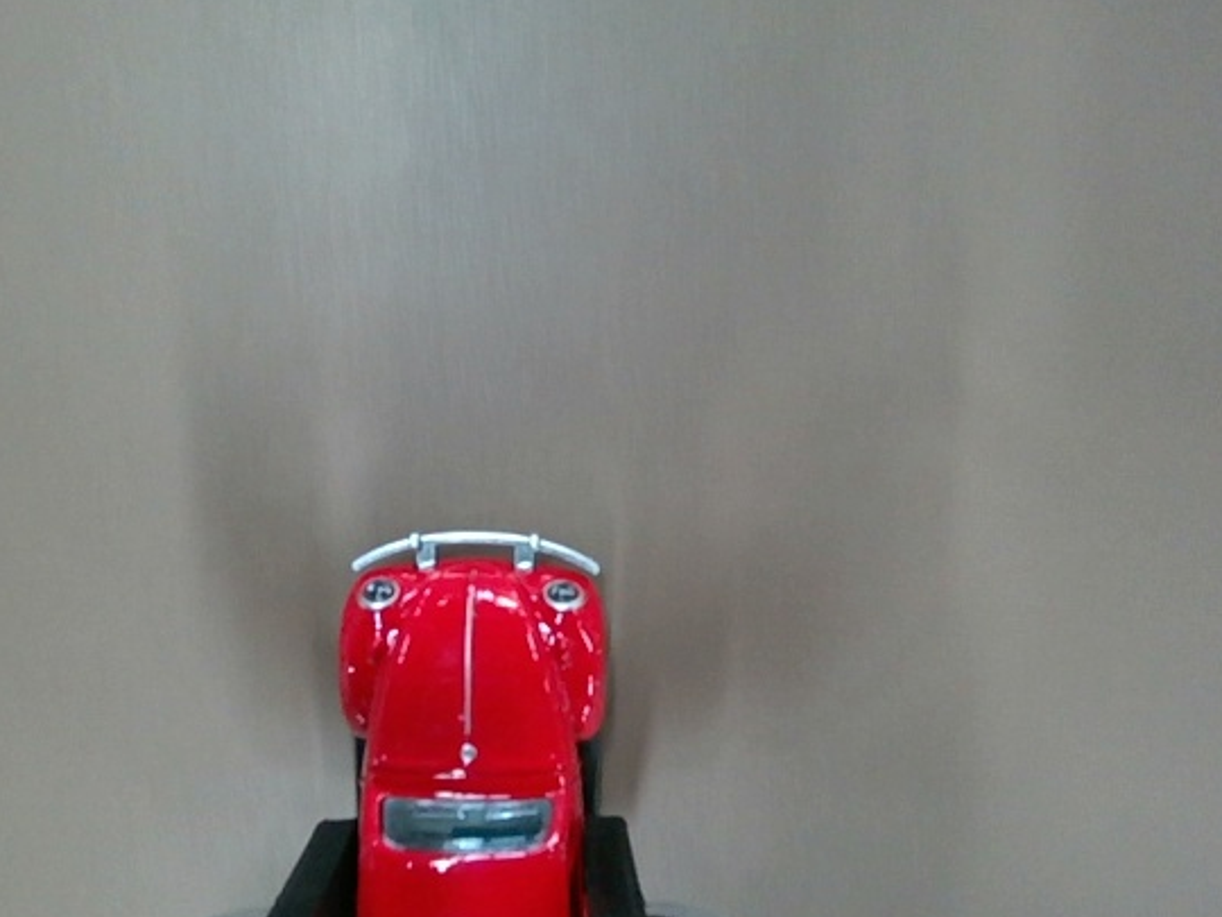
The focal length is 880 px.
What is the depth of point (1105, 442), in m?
0.16
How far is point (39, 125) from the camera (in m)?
0.15
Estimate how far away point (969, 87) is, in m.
0.15
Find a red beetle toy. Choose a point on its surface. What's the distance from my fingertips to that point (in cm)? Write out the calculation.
Where the fingertips would meet: pixel (472, 866), depth ≈ 16.4 cm
Red beetle toy: pixel (471, 650), depth ≈ 14.0 cm
Forward = object depth - fingertip depth = 14.0 - 16.4 = -2.4 cm
Right of the fingertips ≈ 0.1 cm
Down from the fingertips ≈ -4.4 cm
Distance = √(forward² + right² + down²) = √((-2.4)² + 0.1² + (-4.4)²) = 5.0 cm
